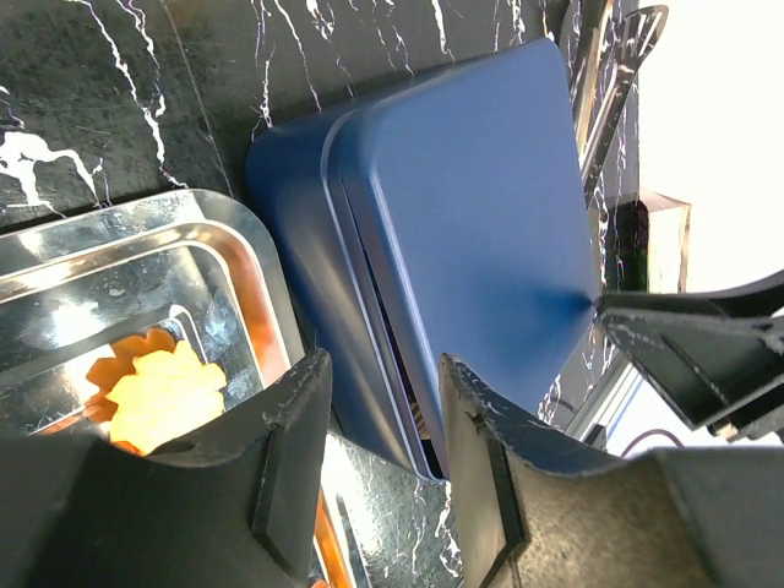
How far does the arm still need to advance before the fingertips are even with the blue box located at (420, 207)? 60 millimeters
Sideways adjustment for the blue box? 12 millimeters right
